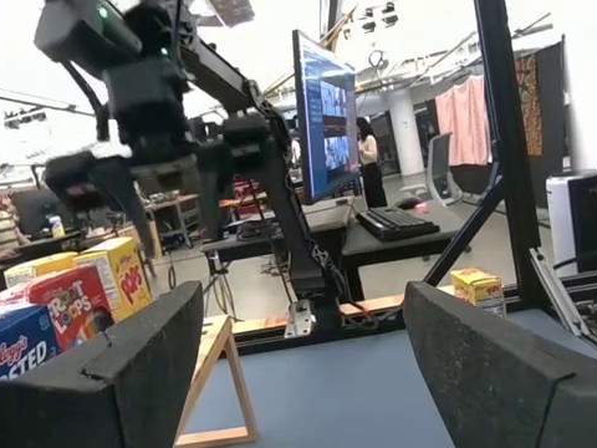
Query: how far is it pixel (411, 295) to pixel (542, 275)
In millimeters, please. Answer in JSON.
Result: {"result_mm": 681}
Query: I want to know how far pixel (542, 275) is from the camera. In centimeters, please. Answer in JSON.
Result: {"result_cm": 67.6}
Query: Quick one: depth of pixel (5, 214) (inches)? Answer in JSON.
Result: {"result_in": 156.4}
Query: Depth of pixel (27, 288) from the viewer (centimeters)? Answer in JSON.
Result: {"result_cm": 27.8}
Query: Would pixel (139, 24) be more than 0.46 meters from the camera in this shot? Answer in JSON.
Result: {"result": false}
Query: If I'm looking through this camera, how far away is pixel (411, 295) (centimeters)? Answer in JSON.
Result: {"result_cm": 10.5}
